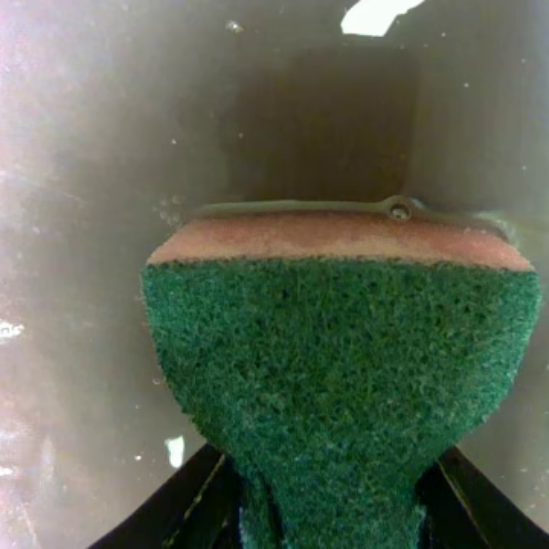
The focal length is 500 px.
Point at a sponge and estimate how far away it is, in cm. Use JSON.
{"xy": [340, 321], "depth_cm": 6.8}
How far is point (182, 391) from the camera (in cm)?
7.2
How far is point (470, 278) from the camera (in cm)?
6.7
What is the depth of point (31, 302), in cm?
9.4
